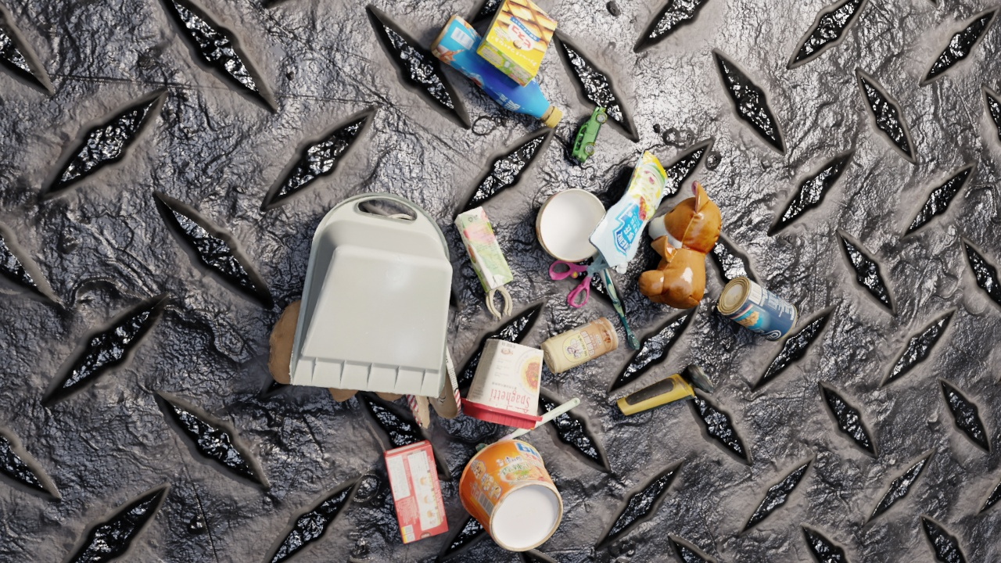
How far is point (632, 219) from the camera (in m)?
1.110
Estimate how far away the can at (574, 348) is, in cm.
116.4
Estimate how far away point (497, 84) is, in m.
1.034
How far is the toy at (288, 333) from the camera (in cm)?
106.0
